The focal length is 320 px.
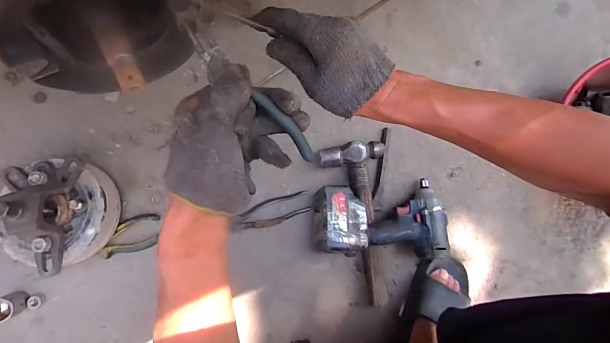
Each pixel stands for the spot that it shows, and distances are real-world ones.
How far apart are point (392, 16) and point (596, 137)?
48.0cm

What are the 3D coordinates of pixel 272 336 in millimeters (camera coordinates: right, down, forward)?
(-59, 304, 602)

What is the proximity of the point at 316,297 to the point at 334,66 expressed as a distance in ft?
1.527

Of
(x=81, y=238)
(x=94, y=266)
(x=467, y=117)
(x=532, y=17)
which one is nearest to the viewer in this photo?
(x=467, y=117)

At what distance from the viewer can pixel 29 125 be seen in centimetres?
55.9

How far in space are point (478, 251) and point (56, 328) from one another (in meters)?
0.801

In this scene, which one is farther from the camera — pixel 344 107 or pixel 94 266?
pixel 94 266

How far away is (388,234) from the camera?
0.576 meters

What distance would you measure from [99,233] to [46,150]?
0.194 metres

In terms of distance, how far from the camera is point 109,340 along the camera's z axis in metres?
0.572

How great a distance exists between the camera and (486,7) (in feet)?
2.263

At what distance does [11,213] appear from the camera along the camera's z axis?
419 millimetres

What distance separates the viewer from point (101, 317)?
56.9 centimetres

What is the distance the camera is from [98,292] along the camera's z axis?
0.565 metres

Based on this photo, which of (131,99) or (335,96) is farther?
(131,99)

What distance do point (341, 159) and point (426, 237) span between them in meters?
0.209

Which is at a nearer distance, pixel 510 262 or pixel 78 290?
pixel 78 290

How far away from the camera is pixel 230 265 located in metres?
0.593

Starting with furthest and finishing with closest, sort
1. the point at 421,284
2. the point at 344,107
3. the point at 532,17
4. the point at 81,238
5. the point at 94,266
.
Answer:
the point at 532,17 > the point at 421,284 > the point at 94,266 > the point at 81,238 > the point at 344,107

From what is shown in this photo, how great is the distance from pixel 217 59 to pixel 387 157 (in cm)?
43.7

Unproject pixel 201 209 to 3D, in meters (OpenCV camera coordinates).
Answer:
(-0.088, 0.032, 0.275)

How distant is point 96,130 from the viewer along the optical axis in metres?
0.570

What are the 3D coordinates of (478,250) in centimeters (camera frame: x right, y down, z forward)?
(36.0, 16.3, 67.4)
